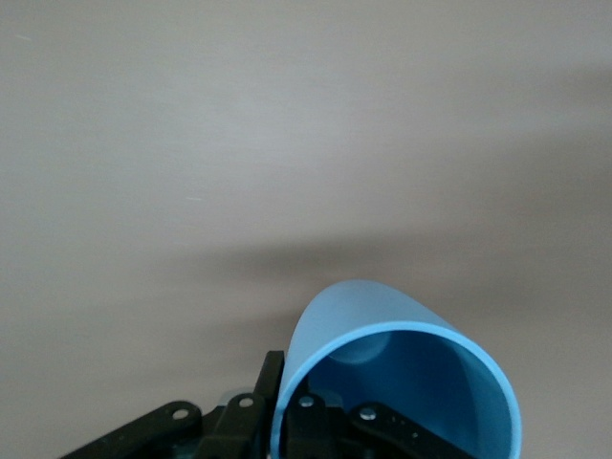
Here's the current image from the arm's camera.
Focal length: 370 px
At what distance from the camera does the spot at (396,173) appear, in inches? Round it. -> Roughly 13 inches.
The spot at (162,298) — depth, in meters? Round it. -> Roughly 0.32 meters.
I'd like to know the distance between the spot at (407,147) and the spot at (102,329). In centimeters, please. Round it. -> Roughly 31 centimeters.
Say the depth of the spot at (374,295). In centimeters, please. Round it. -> Roughly 18 centimeters.
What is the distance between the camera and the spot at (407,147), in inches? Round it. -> Roughly 13 inches.
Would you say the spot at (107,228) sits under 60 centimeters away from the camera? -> Yep.
